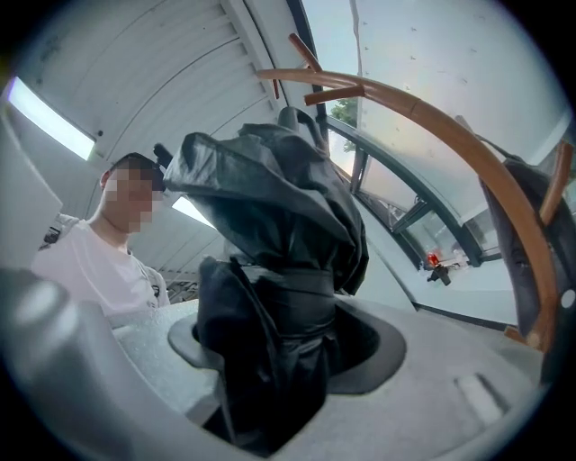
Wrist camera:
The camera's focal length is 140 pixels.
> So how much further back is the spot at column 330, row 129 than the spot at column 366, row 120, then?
0.42 metres.
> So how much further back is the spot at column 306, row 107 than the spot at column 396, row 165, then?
0.34 metres.
